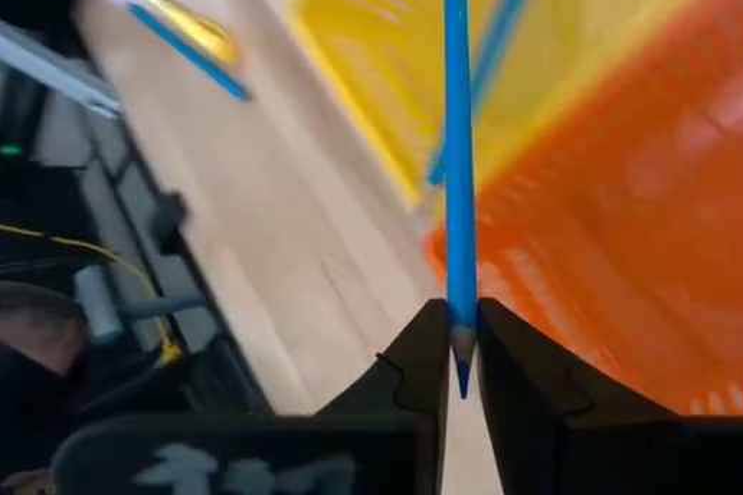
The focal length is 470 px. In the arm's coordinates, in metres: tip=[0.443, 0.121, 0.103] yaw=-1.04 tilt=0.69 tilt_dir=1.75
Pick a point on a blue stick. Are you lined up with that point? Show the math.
Blue stick: at (504, 20)
Where the gripper would land if lowered vertically: (593, 258)
Error right in the picture ≈ -0.040 m
Error up in the picture ≈ 0.098 m
Picture right, in the arm's axes = (cos(yaw), sin(yaw)) = (cos(-1.04), sin(-1.04)) = (0.506, -0.862)
Picture up, in the arm's axes = (-sin(yaw), cos(yaw)) = (0.862, 0.506)
Move = error right × picture right + error up × picture up = -0.040 × (0.506, -0.862) + 0.098 × (0.862, 0.506) = (0.064, 0.084) m
Target = tip + move = (0.443, 0.121) + (0.064, 0.084) = (0.507, 0.205) m
Distance to move = √(0.064² + 0.084²) = 0.106 m
Lined up (within 0.02 m)? 0.106 ≥ 0.02, so no
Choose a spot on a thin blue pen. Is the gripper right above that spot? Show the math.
Thin blue pen: at (206, 65)
Where the gripper would land if lowered vertically: (593, 258)
Error right in the picture ≈ -0.250 m
Error up in the picture ≈ 0.105 m
Picture right, in the arm's axes = (cos(yaw), sin(yaw)) = (cos(-1.04), sin(-1.04)) = (0.506, -0.862)
Picture up, in the arm's axes = (-sin(yaw), cos(yaw)) = (0.862, 0.506)
Move = error right × picture right + error up × picture up = -0.250 × (0.506, -0.862) + 0.105 × (0.862, 0.506) = (-0.036, 0.269) m
Target = tip + move = (0.443, 0.121) + (-0.036, 0.269) = (0.407, 0.390) m
Distance to move = √((-0.036)² + 0.269²) = 0.271 m
Lined up (within 0.02 m)? 0.271 ≥ 0.02, so no
